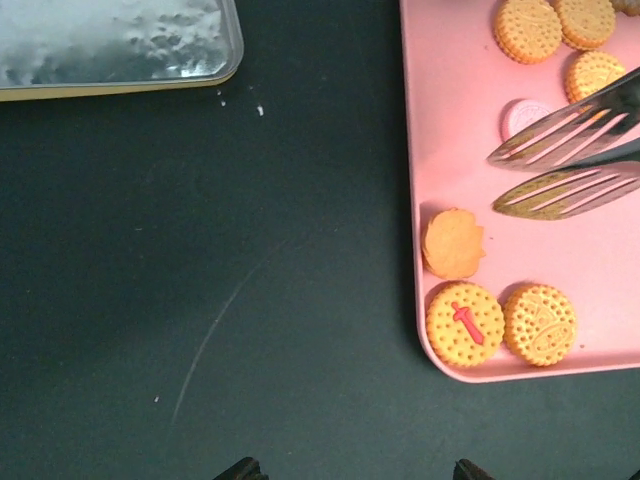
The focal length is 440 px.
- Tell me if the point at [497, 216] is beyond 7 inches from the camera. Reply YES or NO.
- YES
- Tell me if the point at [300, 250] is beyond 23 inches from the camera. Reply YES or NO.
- NO
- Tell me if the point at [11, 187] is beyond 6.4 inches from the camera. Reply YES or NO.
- YES
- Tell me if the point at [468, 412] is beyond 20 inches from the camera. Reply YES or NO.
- NO
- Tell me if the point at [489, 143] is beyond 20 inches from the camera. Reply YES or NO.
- NO
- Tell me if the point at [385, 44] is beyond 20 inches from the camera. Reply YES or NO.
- NO
